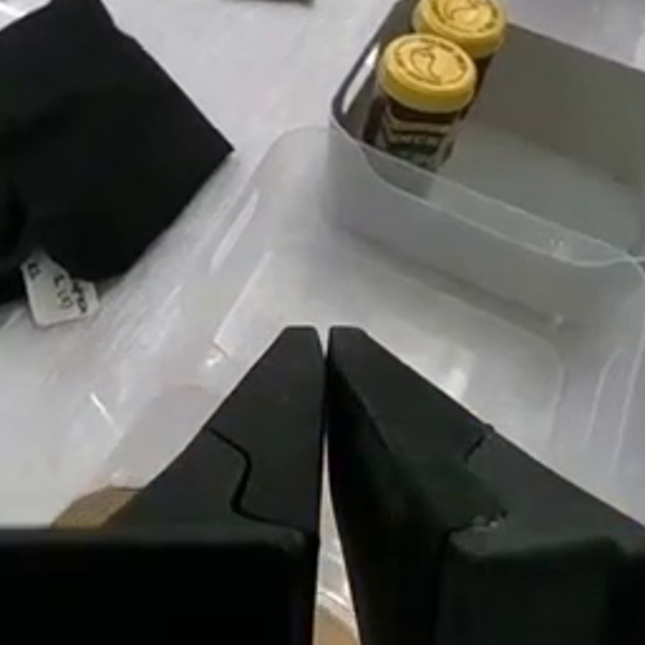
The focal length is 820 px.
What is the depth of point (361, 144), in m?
0.42
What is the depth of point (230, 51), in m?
0.58
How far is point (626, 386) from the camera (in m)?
0.44
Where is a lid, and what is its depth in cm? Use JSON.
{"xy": [457, 16], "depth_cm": 44.0}
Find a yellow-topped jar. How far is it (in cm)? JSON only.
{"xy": [424, 94], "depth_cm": 40.5}
